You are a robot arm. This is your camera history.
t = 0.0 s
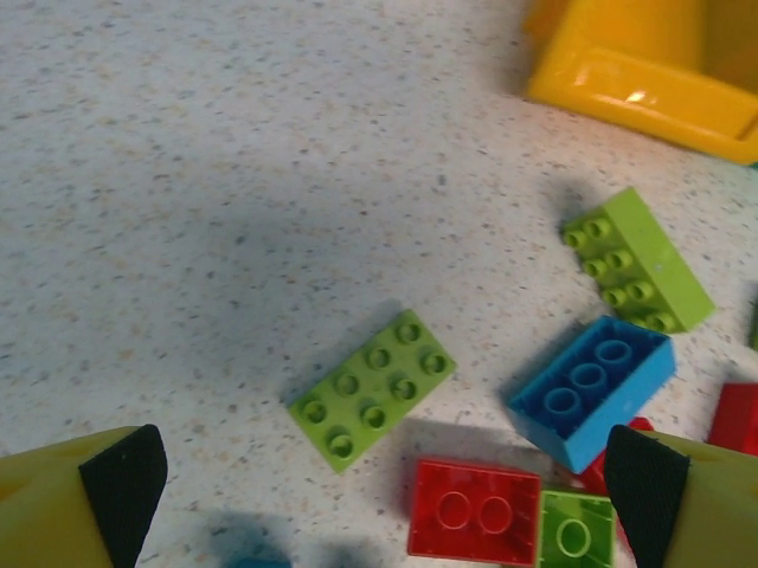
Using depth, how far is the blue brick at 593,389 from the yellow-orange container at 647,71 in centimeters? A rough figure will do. 14 centimeters
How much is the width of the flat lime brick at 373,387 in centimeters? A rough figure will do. 3 centimeters
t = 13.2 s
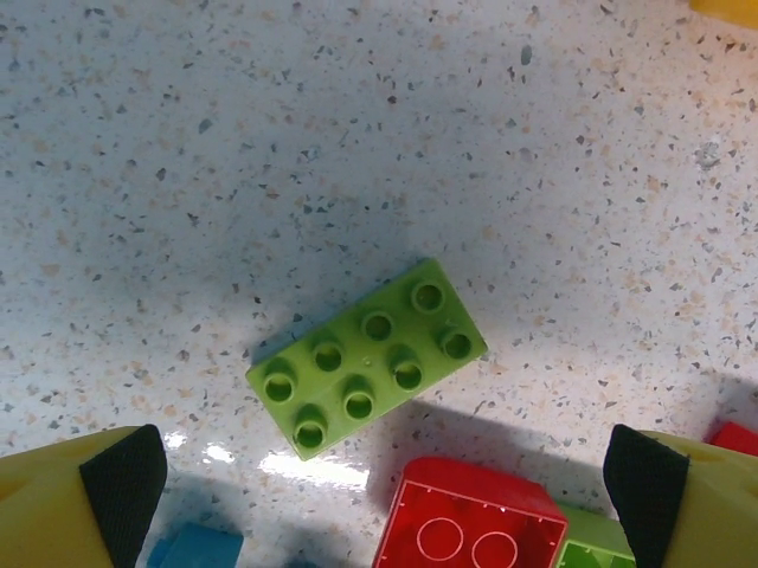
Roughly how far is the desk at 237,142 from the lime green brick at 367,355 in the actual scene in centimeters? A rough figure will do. 7 centimeters
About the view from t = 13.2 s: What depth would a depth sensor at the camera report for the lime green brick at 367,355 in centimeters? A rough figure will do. 13 centimeters
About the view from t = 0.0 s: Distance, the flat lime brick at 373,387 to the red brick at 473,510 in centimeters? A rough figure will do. 6 centimeters
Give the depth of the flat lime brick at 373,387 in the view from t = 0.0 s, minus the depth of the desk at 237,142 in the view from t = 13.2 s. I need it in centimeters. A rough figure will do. 5 centimeters
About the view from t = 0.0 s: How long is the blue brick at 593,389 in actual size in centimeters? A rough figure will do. 7 centimeters
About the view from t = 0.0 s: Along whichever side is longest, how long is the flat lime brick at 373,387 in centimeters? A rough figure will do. 6 centimeters
